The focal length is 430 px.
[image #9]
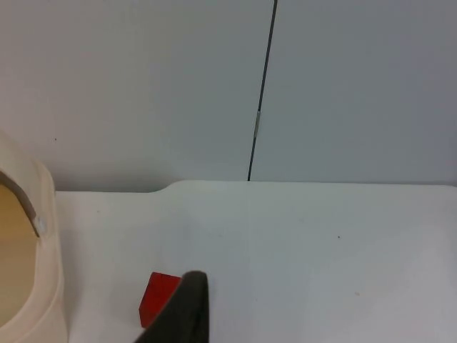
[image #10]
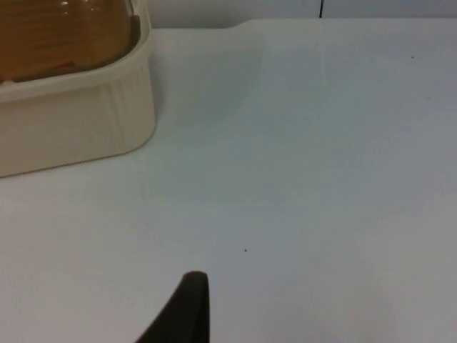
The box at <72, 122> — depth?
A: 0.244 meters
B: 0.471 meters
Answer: B
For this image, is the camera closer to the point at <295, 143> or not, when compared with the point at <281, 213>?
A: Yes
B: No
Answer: B
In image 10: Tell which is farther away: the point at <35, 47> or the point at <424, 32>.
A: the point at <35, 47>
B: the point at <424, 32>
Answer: B
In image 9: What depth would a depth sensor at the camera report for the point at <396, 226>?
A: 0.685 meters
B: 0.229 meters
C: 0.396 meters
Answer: A
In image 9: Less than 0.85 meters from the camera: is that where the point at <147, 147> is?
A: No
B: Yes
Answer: B
